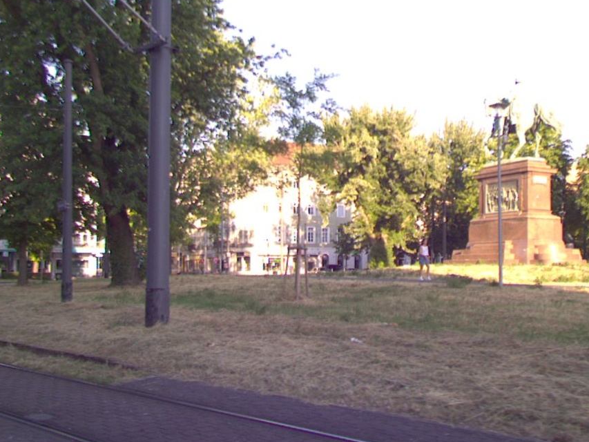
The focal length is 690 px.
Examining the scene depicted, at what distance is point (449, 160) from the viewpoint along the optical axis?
7558 centimetres

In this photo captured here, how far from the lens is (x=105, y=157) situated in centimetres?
2510

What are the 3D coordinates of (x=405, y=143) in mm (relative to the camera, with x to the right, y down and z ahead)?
(11905, -7928, 72708)

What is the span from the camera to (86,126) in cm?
2811

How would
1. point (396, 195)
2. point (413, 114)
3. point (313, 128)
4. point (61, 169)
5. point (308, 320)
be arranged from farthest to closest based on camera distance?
point (413, 114) → point (396, 195) → point (61, 169) → point (313, 128) → point (308, 320)

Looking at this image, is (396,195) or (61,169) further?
(396,195)

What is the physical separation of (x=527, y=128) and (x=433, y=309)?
2579 cm

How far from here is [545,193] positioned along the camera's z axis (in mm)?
37482

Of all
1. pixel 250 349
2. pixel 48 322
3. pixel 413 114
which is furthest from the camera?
pixel 413 114

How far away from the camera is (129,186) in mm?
25918

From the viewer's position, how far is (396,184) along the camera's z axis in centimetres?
7113

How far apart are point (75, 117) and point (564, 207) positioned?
142 feet

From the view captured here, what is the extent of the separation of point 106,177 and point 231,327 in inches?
584

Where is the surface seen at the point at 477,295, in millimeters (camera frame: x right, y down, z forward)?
(5122, 2019, 18816)

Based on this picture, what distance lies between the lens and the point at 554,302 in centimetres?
1642

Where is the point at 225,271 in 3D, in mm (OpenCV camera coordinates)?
(-4308, 3142, 44400)

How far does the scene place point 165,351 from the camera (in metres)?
10.2

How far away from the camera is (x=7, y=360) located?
1119cm

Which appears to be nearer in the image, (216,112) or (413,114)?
(216,112)

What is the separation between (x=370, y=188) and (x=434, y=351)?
2368 inches

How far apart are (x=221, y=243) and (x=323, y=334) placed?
113 ft

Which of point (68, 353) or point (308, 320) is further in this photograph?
point (308, 320)

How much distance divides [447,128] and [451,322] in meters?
63.5
